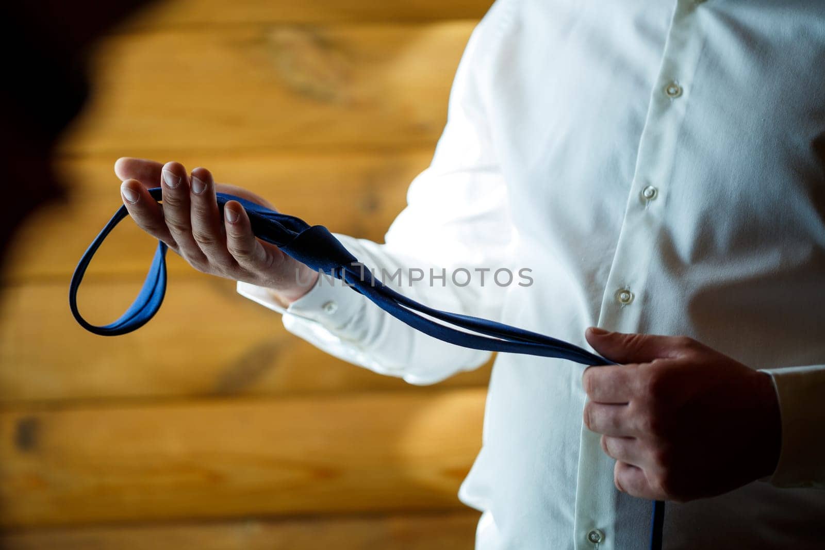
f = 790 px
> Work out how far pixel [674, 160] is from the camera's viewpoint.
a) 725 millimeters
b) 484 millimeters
a) 725 millimeters
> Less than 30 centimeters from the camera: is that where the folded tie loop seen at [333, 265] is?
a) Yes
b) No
b) No
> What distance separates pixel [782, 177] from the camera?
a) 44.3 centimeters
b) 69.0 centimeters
b) 69.0 centimeters
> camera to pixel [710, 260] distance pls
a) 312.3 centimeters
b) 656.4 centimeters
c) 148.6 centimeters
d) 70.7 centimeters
d) 70.7 centimeters
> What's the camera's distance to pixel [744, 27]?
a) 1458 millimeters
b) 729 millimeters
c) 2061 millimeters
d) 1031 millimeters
b) 729 millimeters
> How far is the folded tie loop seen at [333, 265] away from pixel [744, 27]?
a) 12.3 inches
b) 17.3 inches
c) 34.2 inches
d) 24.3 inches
b) 17.3 inches
